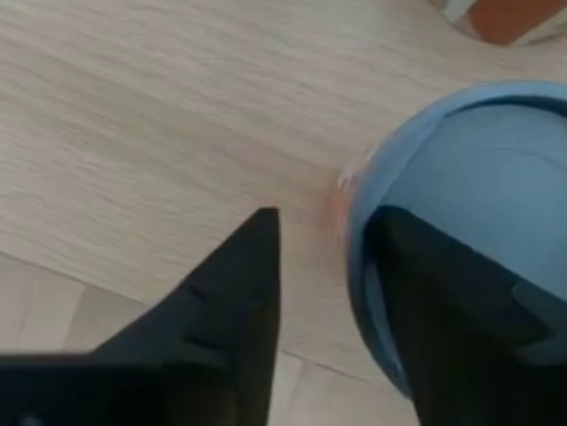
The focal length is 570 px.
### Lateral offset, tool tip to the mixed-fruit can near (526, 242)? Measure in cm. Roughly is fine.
right by 3 cm

